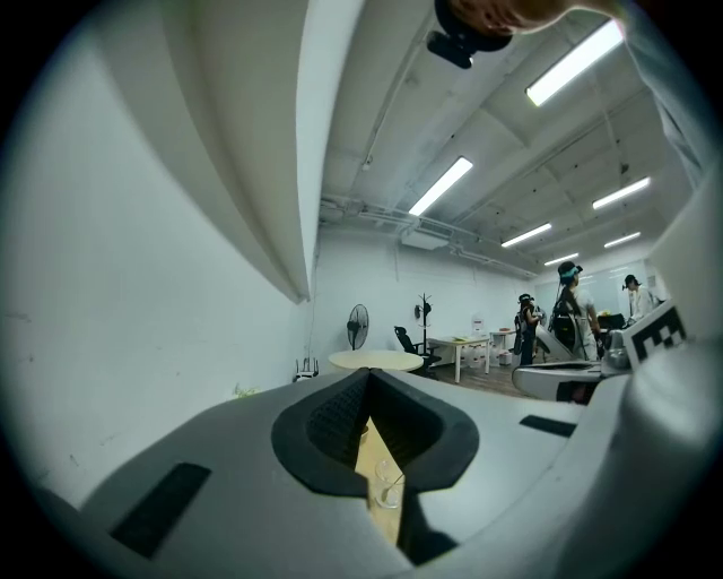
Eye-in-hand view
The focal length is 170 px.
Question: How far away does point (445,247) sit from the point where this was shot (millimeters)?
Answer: I'd estimate 4117 millimeters.

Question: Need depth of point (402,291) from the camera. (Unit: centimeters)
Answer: Looks like 356.1 centimeters.

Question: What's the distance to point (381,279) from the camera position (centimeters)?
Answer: The depth is 348.9 centimeters.

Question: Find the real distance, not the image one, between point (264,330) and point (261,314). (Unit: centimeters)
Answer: Approximately 11.3 centimeters.

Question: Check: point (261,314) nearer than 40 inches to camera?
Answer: Yes

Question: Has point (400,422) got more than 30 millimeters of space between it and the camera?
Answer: Yes

